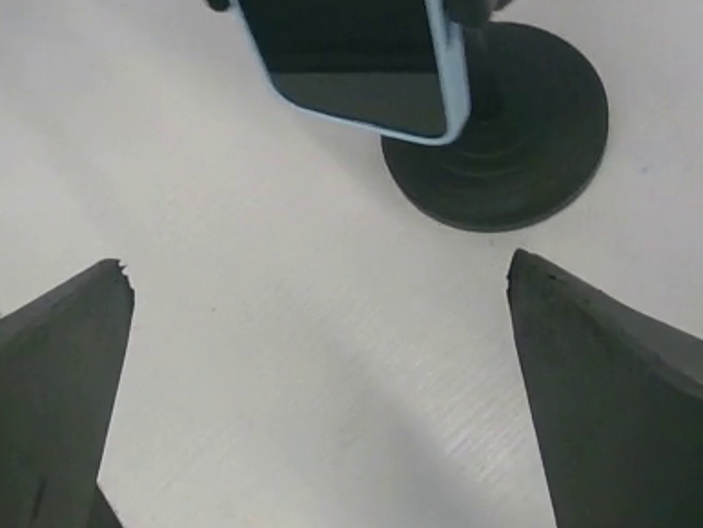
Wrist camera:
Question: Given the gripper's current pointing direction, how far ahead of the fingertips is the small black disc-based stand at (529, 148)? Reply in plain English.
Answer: Moving straight along its axis, the tool tip reaches the level of the small black disc-based stand at (529, 148) after 5.7 in.

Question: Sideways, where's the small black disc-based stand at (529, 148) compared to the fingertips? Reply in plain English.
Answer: Seen from the wrist camera, the small black disc-based stand at (529, 148) is offset from the fingertips by 3.8 in to the right.

